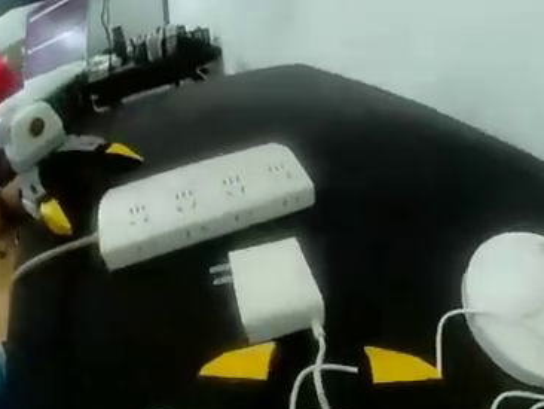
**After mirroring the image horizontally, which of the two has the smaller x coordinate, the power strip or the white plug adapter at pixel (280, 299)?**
the white plug adapter

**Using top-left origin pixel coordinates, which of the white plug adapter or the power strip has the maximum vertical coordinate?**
the white plug adapter

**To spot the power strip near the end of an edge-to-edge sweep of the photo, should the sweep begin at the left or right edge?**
right

